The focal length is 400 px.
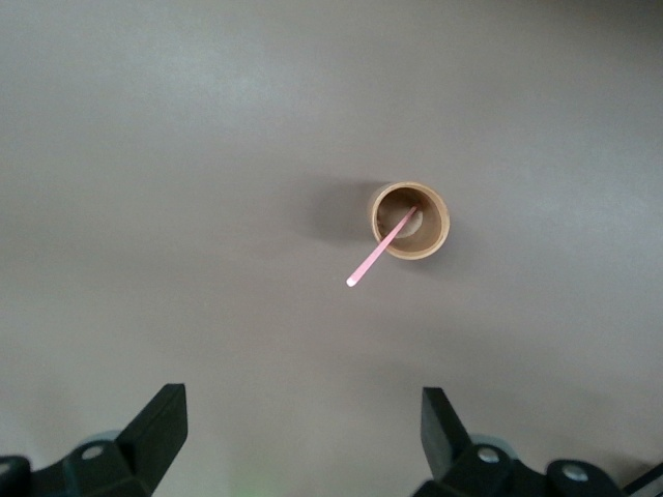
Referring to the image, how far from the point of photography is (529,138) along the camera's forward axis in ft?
1.711

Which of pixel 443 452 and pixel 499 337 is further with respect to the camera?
pixel 499 337

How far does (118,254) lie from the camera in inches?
22.14

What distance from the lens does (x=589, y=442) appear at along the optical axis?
0.590 meters

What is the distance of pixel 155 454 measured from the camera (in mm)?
124

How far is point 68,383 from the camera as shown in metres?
0.597

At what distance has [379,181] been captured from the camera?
53.6 cm

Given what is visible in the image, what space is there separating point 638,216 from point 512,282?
18.7cm

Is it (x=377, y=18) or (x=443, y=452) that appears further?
(x=377, y=18)

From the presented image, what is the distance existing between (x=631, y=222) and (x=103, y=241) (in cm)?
72.7

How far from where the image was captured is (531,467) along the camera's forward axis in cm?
59.9

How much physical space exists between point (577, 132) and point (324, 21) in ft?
1.171

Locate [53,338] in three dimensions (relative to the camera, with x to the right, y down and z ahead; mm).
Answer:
(-415, 130, 586)

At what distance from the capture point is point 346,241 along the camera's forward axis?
0.551m

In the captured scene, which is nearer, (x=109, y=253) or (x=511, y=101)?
(x=511, y=101)

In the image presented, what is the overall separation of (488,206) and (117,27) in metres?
0.540

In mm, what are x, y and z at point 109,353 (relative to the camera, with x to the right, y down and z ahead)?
(-332, 153, 587)

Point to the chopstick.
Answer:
[370, 262]
